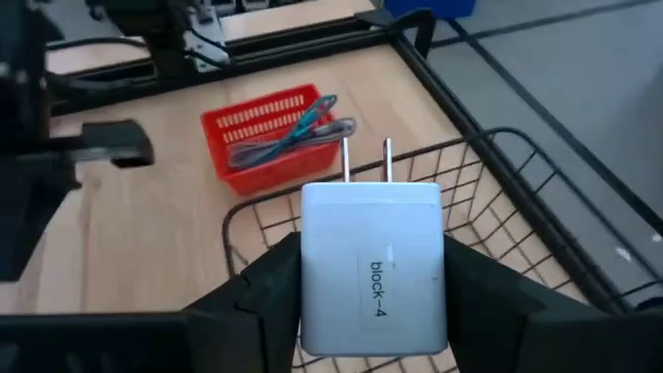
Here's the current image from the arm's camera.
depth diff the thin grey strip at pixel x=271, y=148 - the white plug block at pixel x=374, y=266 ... 30.9 cm
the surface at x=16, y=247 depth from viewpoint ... 20.7 cm
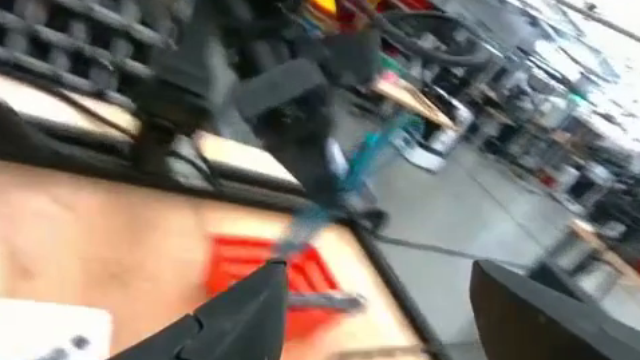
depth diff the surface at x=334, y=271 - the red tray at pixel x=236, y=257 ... 15.5 cm
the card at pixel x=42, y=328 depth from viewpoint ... 33.0 cm
